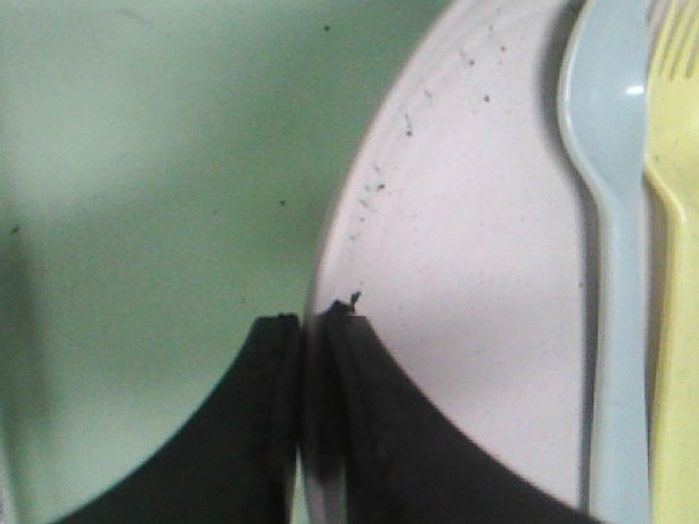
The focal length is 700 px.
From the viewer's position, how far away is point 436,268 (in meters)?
0.160

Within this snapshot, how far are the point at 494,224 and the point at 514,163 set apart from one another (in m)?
0.016

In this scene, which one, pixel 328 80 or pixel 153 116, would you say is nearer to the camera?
pixel 153 116

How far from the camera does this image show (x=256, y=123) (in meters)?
0.244

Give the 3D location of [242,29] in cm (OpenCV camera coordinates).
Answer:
(-3.8, -8.4, 24.5)

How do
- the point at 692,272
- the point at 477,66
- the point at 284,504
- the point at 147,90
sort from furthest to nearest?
the point at 147,90 → the point at 692,272 → the point at 477,66 → the point at 284,504

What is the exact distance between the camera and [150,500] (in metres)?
0.068

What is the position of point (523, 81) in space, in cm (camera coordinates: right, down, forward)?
(4.2, -4.4, 17.0)

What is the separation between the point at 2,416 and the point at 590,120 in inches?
7.01

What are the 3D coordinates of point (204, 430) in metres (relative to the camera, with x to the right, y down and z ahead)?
(-0.017, 0.020, 0.083)

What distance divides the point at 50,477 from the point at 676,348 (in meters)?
0.180

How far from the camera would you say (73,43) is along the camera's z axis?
217mm

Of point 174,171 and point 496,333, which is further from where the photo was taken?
point 174,171

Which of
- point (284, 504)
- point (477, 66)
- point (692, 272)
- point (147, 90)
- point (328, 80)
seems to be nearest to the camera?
point (284, 504)

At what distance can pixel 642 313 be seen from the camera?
201 millimetres

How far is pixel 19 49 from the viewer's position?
209mm

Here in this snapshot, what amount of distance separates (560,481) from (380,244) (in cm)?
9.1

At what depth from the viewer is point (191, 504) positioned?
67 mm

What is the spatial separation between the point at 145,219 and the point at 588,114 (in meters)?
0.136

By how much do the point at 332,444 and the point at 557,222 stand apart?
0.095 m

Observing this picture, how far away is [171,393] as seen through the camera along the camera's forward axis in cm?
22.3

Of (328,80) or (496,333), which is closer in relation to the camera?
(496,333)

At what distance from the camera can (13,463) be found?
0.648ft
